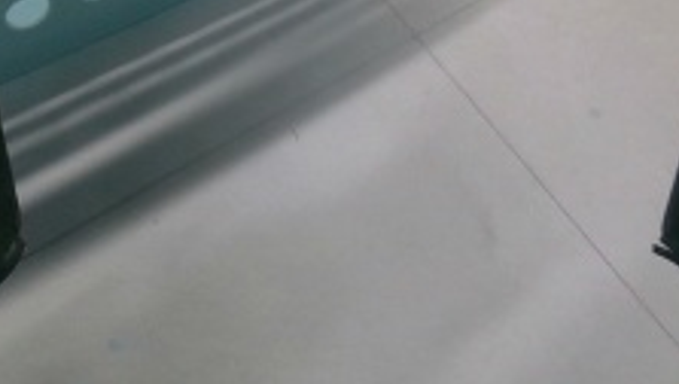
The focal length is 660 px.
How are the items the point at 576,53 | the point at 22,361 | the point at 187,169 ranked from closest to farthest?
the point at 22,361
the point at 187,169
the point at 576,53

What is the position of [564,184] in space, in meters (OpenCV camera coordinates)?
(0.052, -0.002, 0.158)

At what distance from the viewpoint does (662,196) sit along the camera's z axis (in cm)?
16.2

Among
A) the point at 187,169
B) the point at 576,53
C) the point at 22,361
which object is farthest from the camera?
the point at 576,53

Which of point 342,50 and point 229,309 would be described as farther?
point 342,50

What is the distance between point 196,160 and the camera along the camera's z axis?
143mm

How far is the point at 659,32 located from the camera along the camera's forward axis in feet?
0.596

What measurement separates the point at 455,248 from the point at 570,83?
0.056 metres

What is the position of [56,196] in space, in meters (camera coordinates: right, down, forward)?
(-0.059, 0.001, 0.133)

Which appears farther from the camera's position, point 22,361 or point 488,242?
point 488,242

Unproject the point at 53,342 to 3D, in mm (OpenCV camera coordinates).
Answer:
(-54, 29, 123)

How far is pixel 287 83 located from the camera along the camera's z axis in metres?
0.154

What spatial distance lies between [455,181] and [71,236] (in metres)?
0.084

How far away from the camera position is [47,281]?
0.127 metres

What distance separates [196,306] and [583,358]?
0.265 feet

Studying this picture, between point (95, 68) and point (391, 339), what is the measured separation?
8.8 centimetres

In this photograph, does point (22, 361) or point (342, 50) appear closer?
point (22, 361)

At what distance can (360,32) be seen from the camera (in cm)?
16.3

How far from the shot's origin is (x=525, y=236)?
15.1 centimetres

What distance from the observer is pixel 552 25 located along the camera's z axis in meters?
0.176

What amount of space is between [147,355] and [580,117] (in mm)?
115

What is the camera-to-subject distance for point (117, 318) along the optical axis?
0.417 feet

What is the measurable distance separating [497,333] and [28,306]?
0.310 ft
